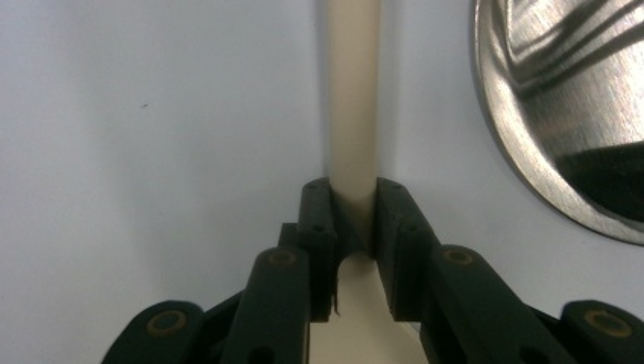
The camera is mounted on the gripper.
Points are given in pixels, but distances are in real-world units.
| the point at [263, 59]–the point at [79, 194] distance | 3 in |
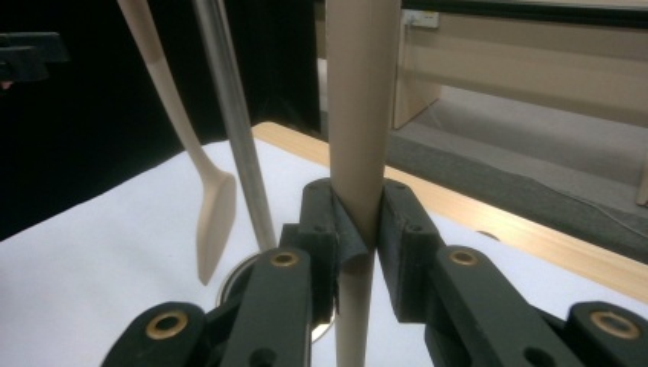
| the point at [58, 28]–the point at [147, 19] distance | 33 in |
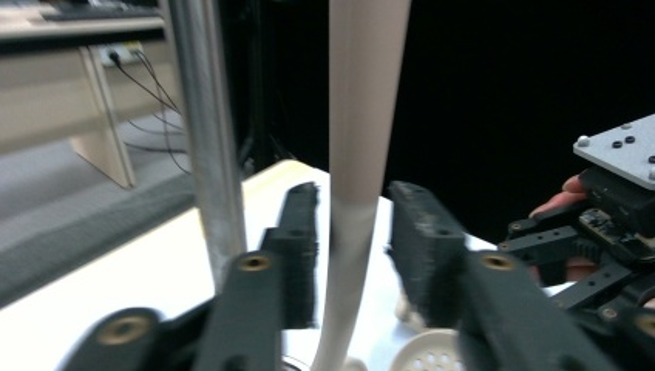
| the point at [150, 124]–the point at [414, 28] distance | 69 in |
